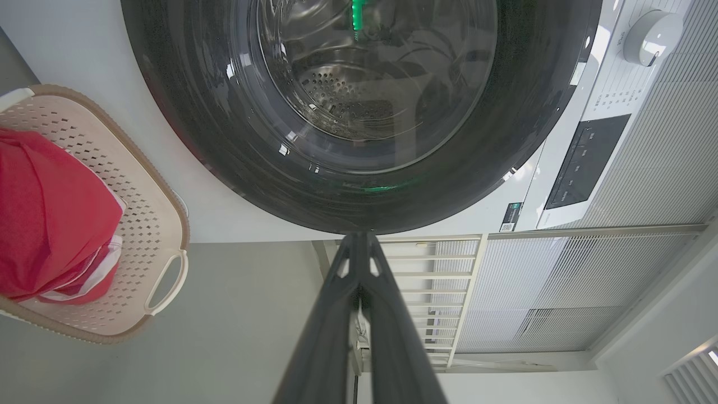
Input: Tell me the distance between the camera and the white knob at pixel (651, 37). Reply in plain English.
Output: The white knob at pixel (651, 37) is at a depth of 28.2 centimeters.
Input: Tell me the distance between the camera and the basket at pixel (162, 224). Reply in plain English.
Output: The basket at pixel (162, 224) is at a depth of 44.8 centimeters.
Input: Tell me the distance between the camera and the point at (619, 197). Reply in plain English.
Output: The point at (619, 197) is at a depth of 140.1 centimeters.
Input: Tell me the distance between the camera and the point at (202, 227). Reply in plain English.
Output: The point at (202, 227) is at a depth of 48.1 centimeters.
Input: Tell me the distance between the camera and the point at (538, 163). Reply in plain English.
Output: The point at (538, 163) is at a depth of 36.7 centimeters.
